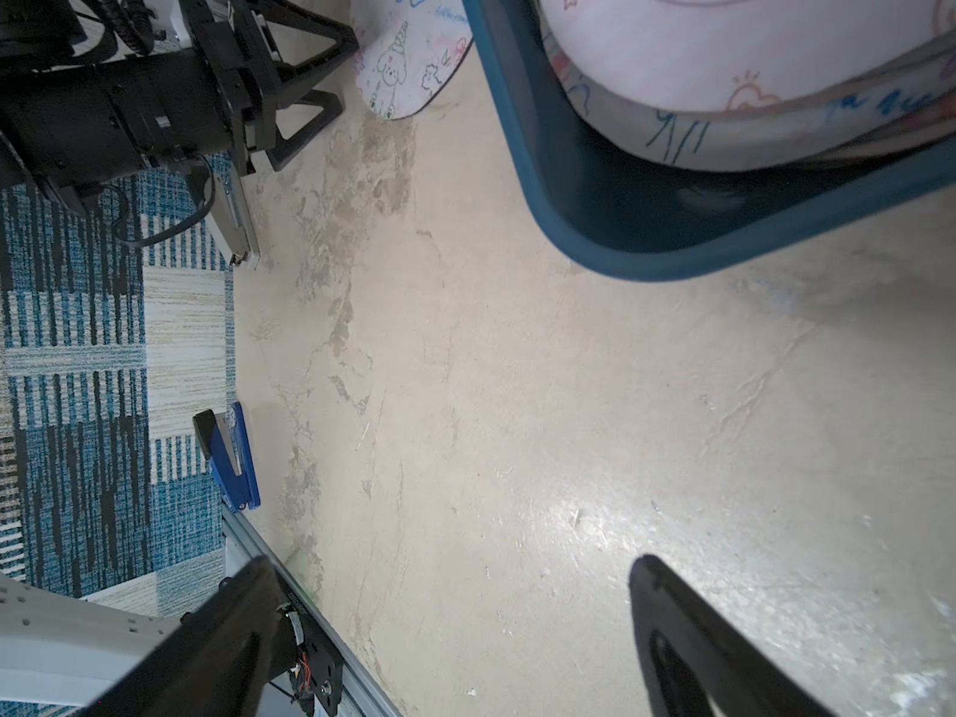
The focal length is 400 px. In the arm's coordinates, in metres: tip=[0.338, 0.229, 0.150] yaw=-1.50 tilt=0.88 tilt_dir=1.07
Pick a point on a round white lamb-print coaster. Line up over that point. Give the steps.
Round white lamb-print coaster: pixel (414, 36)
Going straight down, the gripper lands at: (659, 465)
Gap right in the picture ≈ -0.170 m
Gap up in the picture ≈ 0.263 m
Picture right, in the arm's axes = (cos(yaw), sin(yaw)) = (cos(-1.50), sin(-1.50)) = (0.071, -0.997)
Picture up, in the arm's axes = (-sin(yaw), cos(yaw)) = (0.997, 0.071)
Move = gap right × picture right + gap up × picture up = -0.170 × (0.071, -0.997) + 0.263 × (0.997, 0.071) = (0.250, 0.188) m
New position = tip + move = (0.338, 0.229) + (0.250, 0.188) = (0.588, 0.417) m
Distance to move = √(0.250² + 0.188²) = 0.313 m
Lined up before the move (within 0.02 m)? 0.313 ≥ 0.02, so no
